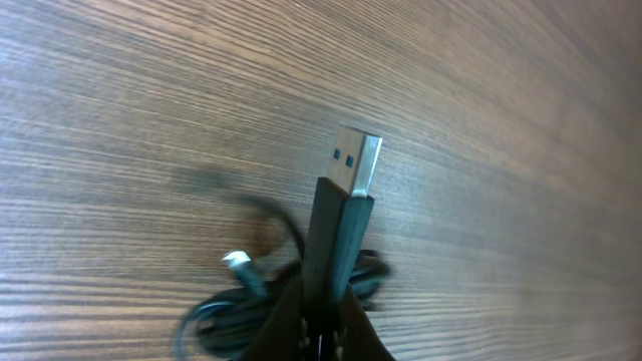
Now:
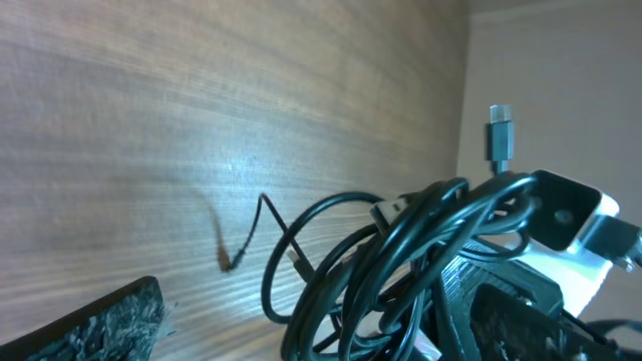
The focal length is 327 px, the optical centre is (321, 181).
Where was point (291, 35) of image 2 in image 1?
[516, 81]
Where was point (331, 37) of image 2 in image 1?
[556, 82]
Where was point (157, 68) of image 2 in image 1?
[392, 117]
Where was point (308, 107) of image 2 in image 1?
[518, 161]
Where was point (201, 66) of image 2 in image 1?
[428, 116]
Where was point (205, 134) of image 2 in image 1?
[418, 185]
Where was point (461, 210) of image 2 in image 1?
moved
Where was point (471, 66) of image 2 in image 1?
out of view
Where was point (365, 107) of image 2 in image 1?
[577, 163]
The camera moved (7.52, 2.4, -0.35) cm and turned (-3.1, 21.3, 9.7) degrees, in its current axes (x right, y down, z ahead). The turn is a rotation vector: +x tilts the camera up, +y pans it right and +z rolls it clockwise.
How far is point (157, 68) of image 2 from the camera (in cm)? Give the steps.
Match in image 1: (392, 117)
Lens distortion: small
Without the rotation = (392, 117) rotated by (3.1, -21.3, -9.7) degrees = (256, 98)
Parallax in x = 256 - 157 = 99 px
Pixels from centre = 256 - 321 = -65 px
Depth = (focal length * move right - pixels from centre * move ahead) / parallax = (327 * 7.52 - (-65) * (-0.35)) / 99 = (2459.04 - 22.75) / 99 = 2436.29 / 99 = 24.6 cm
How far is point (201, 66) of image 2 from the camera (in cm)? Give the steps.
Match in image 1: (428, 116)
Lens distortion: small
Without the rotation = (428, 116) rotated by (3.1, -21.3, -9.7) degrees = (290, 94)
Parallax in x = 290 - 201 = 89 px
Pixels from centre = 290 - 321 = -31 px
Depth = (focal length * move right - pixels from centre * move ahead) / parallax = (327 * 7.52 - (-31) * (-0.35)) / 89 = (2459.04 - 10.85) / 89 = 2448.19 / 89 = 27.5 cm
